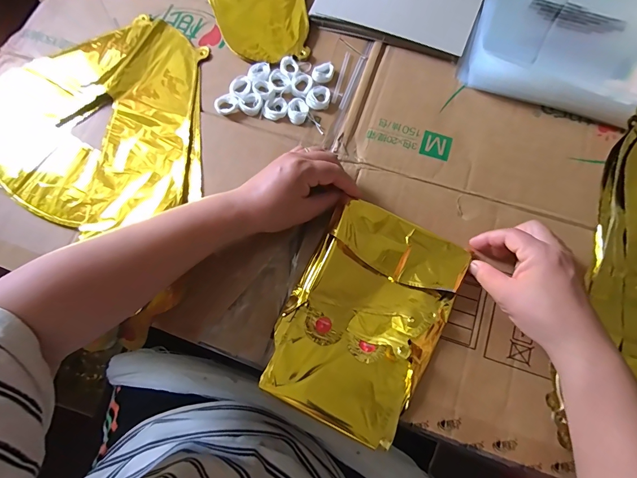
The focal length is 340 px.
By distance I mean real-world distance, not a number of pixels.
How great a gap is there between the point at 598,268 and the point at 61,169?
0.605 m

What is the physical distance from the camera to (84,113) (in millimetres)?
433

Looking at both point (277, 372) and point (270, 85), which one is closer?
point (277, 372)

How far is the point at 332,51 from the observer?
1.494 ft

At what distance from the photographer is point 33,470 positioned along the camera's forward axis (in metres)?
0.212

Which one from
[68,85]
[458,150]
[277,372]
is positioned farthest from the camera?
[68,85]

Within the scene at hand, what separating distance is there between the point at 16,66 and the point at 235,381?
0.518 meters

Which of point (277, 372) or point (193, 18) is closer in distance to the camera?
point (277, 372)

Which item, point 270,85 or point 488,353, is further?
point 270,85

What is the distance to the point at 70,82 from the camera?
17.65 inches

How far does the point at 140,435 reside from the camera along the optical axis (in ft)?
1.405

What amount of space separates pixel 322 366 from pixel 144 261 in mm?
188

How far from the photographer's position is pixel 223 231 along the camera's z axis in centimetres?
31.8

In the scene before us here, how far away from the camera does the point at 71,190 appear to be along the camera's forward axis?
0.392m

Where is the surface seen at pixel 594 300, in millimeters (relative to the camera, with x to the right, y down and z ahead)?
(277, 62, 345)

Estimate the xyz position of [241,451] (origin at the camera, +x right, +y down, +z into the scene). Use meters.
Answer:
(-0.081, 0.224, 0.360)

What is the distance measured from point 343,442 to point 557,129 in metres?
0.479

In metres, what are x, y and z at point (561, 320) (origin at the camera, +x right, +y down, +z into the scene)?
(0.190, 0.064, 0.267)

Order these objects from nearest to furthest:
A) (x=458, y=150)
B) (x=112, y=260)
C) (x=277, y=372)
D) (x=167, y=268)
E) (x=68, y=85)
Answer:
(x=112, y=260) → (x=167, y=268) → (x=277, y=372) → (x=458, y=150) → (x=68, y=85)

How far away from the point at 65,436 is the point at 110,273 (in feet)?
3.055

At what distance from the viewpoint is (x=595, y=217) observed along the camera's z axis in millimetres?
368

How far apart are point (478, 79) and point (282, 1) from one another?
27.8cm

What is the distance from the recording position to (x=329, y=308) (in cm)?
34.4
